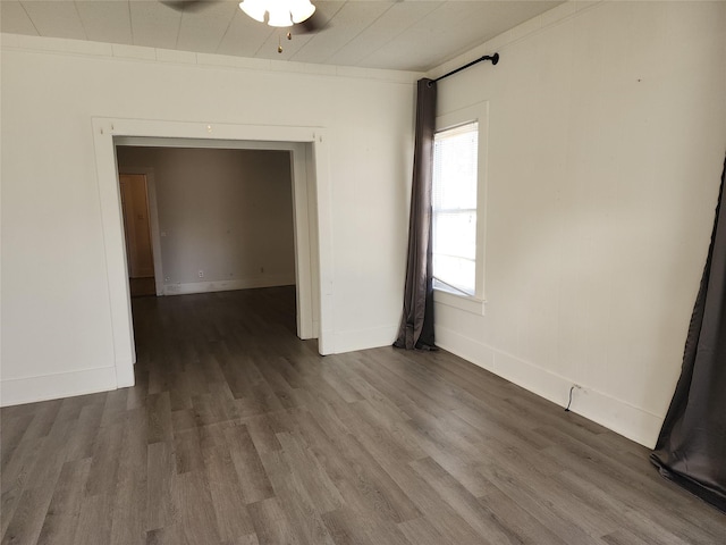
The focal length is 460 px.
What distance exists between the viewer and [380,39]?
3494 mm

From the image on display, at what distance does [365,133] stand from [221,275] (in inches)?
192

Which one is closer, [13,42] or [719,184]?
[719,184]

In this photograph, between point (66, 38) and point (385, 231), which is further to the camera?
point (385, 231)

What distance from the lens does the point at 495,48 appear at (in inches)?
141

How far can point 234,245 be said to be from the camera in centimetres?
834

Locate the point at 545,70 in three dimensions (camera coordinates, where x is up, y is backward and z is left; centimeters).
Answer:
(139, -316, -125)

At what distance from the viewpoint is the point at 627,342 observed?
2730 mm

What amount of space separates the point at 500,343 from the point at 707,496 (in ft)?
5.75

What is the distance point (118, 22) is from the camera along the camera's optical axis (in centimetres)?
307

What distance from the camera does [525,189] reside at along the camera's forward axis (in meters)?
3.39

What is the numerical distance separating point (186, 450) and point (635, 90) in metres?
3.32

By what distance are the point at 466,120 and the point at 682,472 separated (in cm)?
291

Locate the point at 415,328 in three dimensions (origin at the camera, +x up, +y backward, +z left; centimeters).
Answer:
(-56, -456, -52)

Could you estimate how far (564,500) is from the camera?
7.18ft

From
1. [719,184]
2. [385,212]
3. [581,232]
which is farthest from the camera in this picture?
[385,212]

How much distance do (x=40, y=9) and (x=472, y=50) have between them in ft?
10.1

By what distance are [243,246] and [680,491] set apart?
736 cm

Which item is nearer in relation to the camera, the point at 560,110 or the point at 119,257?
the point at 560,110

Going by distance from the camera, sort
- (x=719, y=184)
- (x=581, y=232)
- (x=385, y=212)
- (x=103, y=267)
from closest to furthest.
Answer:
(x=719, y=184) < (x=581, y=232) < (x=103, y=267) < (x=385, y=212)

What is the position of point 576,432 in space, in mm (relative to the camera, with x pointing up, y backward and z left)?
(-982, -2832, -1317)

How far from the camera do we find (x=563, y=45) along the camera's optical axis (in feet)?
9.87

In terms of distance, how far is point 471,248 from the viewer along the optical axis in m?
4.06
